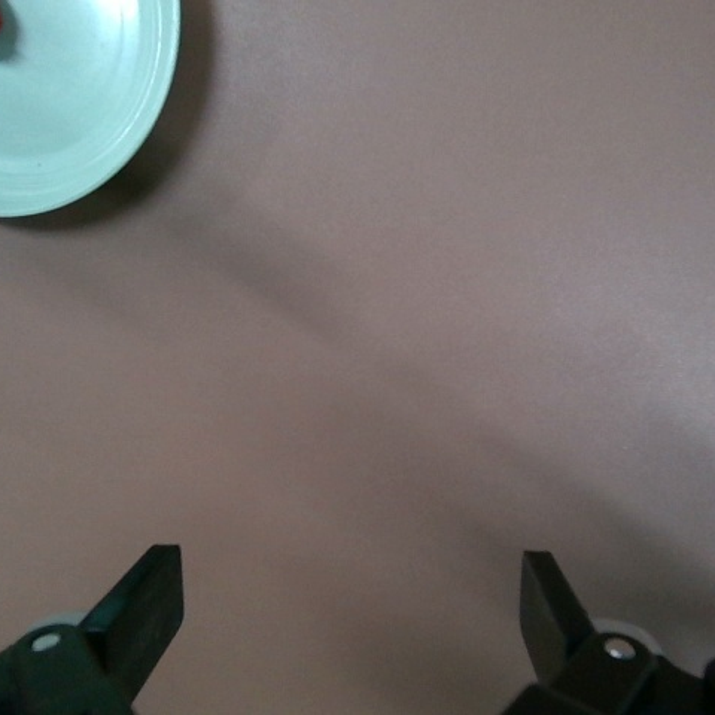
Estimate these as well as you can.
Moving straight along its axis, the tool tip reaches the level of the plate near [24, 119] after 0.146m.
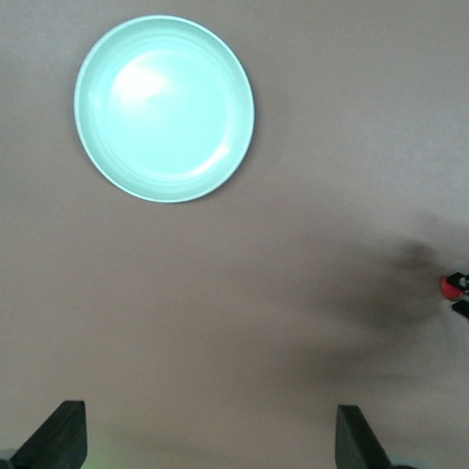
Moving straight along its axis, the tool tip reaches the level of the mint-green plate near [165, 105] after 0.349m.
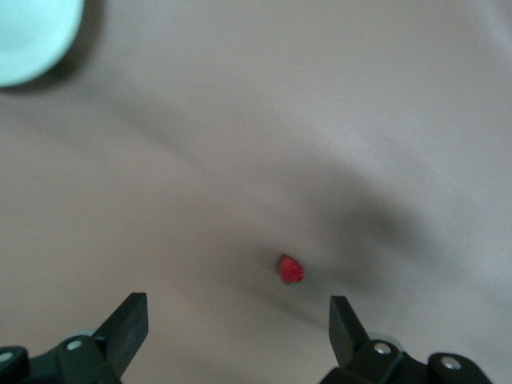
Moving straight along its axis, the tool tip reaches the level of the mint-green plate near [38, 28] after 0.143m.
